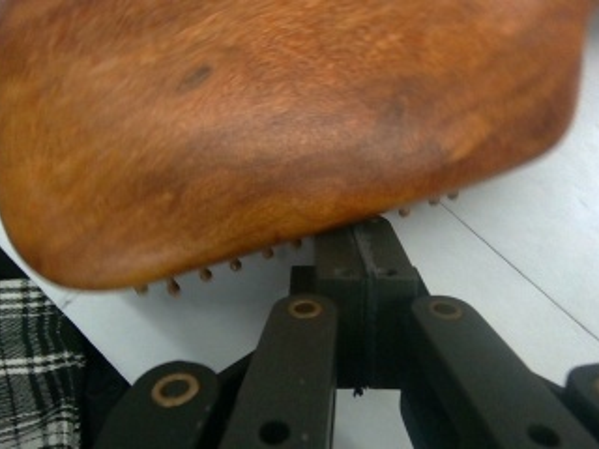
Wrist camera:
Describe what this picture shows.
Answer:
A wooden paddle hairbrush seen from the back, bristles facing down, right by the dark gripper's jaws over a white surface.
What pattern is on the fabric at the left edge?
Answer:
Black and white plaid
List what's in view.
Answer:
A wooden hairbrush, a black gripper, a white surface and some checked cloth.
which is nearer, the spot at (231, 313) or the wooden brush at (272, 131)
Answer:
the wooden brush at (272, 131)
